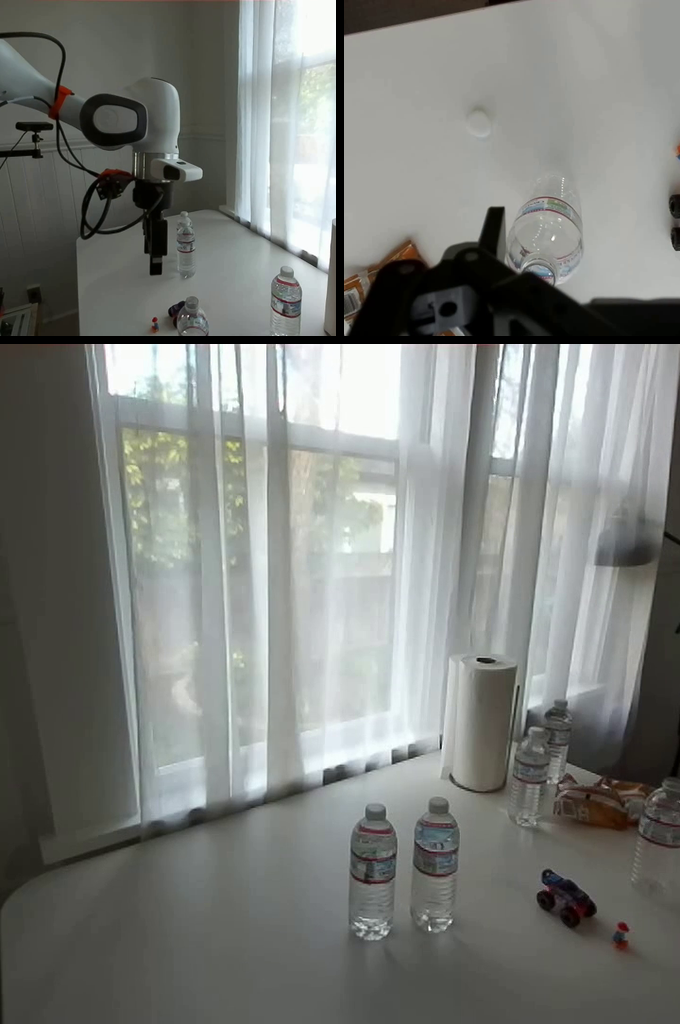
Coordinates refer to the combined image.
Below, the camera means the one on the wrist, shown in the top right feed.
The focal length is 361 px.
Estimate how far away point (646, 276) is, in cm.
44.6
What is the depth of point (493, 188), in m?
0.434
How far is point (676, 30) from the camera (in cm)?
37.6
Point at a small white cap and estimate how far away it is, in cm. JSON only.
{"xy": [479, 123], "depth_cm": 41.7}
